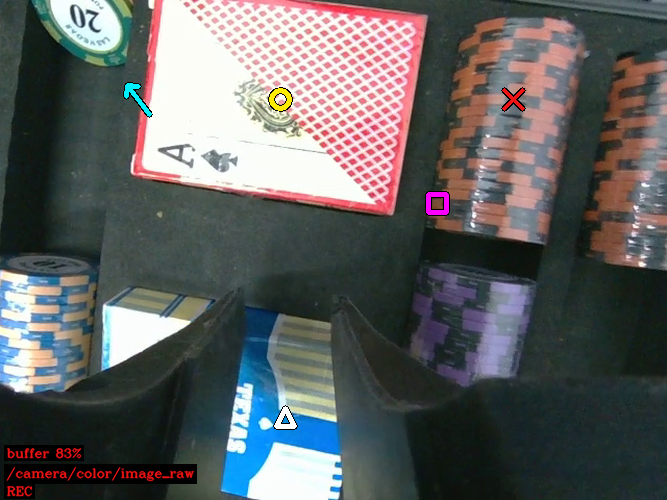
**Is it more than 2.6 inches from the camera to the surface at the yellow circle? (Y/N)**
Y

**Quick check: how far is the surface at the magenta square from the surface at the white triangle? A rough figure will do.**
4 inches

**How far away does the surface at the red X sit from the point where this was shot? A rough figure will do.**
5 inches

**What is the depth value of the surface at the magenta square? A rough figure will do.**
6 inches

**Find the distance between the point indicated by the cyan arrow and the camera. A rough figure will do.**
6 inches

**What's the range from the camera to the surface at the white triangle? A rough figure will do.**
6 inches

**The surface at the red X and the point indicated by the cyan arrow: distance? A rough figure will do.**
5 inches

